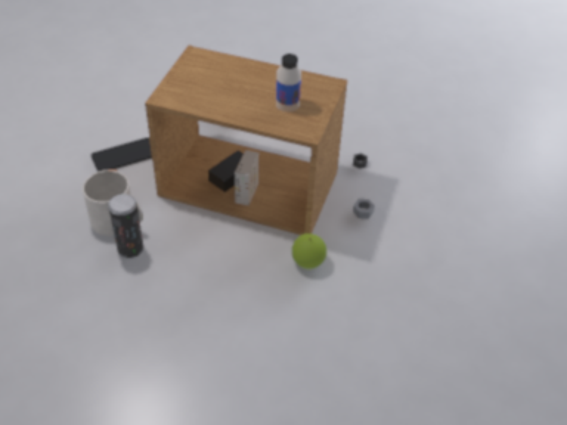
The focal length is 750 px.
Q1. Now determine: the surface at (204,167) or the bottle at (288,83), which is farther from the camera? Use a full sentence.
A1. Comparing the surface at (204,167) with the bottle at (288,83), the object at greater depth is the surface at (204,167).

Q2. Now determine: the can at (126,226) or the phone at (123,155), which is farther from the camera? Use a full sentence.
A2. Comparing the can at (126,226) with the phone at (123,155), the object at greater depth is the phone.

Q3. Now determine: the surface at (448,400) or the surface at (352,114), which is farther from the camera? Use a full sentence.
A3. Comparing the surface at (448,400) with the surface at (352,114), the object at greater depth is the surface at (352,114).

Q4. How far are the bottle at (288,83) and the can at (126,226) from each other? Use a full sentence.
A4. The 3D distance between the bottle at (288,83) and the can at (126,226) comes to 0.40 meters.

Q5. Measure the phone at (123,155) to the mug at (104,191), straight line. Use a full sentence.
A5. The 3D distance between the phone at (123,155) and the mug at (104,191) comes to 0.15 meters.

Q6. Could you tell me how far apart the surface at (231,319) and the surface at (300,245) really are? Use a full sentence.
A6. The distance separating the surface at (231,319) and the surface at (300,245) is roughly 0.19 meters.

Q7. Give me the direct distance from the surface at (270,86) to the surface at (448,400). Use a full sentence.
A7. The distance separating the surface at (270,86) and the surface at (448,400) is roughly 0.66 meters.

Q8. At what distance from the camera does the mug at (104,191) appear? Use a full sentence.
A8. The mug at (104,191) sits 1.53 meters from the camera.

